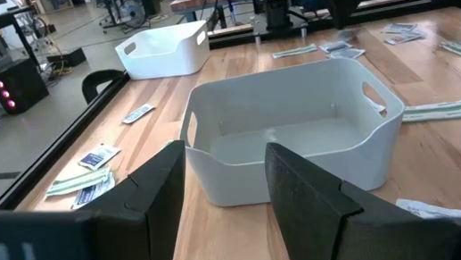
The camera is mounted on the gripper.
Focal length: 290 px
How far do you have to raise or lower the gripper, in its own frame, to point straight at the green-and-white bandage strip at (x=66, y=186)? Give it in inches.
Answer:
The gripper should go 7.0 in down.
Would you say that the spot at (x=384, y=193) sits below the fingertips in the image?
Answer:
Yes.
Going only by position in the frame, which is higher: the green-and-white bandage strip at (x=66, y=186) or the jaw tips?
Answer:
In the frame, the jaw tips appear higher than the green-and-white bandage strip at (x=66, y=186).
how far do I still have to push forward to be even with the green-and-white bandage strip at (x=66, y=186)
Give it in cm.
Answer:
The green-and-white bandage strip at (x=66, y=186): 23.4 cm.
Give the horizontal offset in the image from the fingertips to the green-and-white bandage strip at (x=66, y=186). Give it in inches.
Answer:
Around 7.9 in left.
